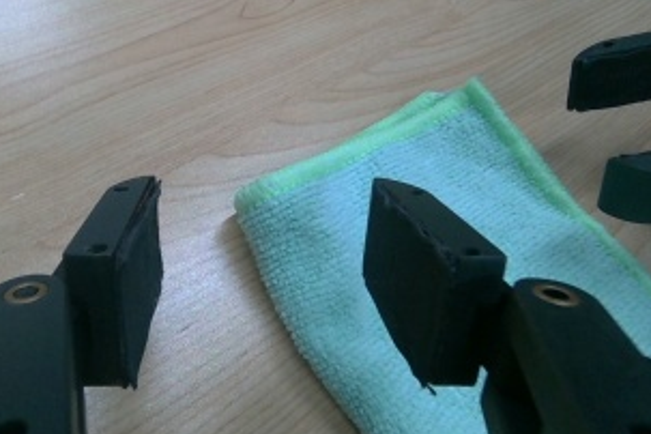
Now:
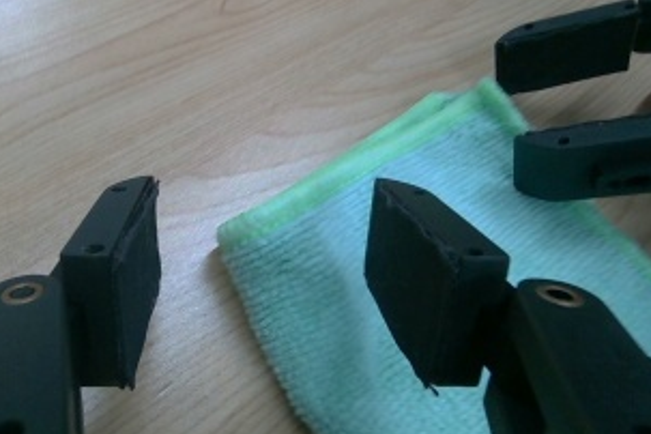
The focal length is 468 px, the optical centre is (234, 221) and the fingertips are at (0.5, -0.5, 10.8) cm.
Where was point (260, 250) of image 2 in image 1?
[271, 210]
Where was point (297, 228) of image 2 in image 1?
[304, 193]
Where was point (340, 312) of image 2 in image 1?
[340, 266]
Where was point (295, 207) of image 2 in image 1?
[302, 176]
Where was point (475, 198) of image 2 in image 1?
[461, 182]
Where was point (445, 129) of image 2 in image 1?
[436, 123]
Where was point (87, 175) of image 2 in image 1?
[122, 150]
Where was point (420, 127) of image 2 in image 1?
[413, 120]
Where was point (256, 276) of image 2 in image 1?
[268, 232]
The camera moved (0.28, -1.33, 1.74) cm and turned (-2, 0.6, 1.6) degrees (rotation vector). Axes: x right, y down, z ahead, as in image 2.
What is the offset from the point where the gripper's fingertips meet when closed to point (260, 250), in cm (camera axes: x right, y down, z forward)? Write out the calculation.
In image 1: (271, 210)
Lens distortion: small
Corrected for the turn = (271, 210) rotated by (2, -0.6, -1.6) degrees = (266, 193)
Parallax in y = 193 - 250 = -57 px
Pixels from centre = 193 - 221 = -28 px
Depth = (focal length × move down - pixels from centre × move ahead) / parallax = (468 × (-1.33) - (-28) × 1.74) / (-57) = (-622.44 - (-48.72)) / (-57) = -573.72 / (-57) = 10.1 cm
Right of the camera = (x - centre x) × depth / focal length = (260 - 234) × 10.1 / 468 = 0.6 cm
Down from the camera = (y - centre y) × depth / focal length = (250 - 221) × 10.1 / 468 = 0.6 cm
From the fingertips = (right, down, depth) - fingertips = (0.6, 0.6, 10.1) - (0.5, -0.5, 10.8) = (0.1, 1.1, -0.7) cm
If I closed now, would that point be between the fingertips? yes
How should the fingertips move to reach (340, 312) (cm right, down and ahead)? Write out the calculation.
In image 1: (340, 266)
Lens distortion: small
Corrected for the turn = (340, 266) rotated by (2, -0.6, -1.6) degrees = (336, 247)
Parallax in y = 247 - 312 = -65 px
Pixels from centre = 247 - 221 = 26 px
Depth = (focal length × move down - pixels from centre × move ahead) / parallax = (468 × (-1.33) - 26 × 1.74) / (-65) = (-622.44 - 45.24) / (-65) = -667.68 / (-65) = 10.3 cm
Right of the camera = (x - centre x) × depth / focal length = (340 - 234) × 10.3 / 468 = 2.3 cm
Down from the camera = (y - centre y) × depth / focal length = (312 - 221) × 10.3 / 468 = 2.0 cm
From the fingertips = (right, down, depth) - fingertips = (2.3, 2.0, 10.3) - (0.5, -0.5, 10.8) = (1.8, 2.5, -0.5) cm
If I closed now, would that point be between the fingertips? no
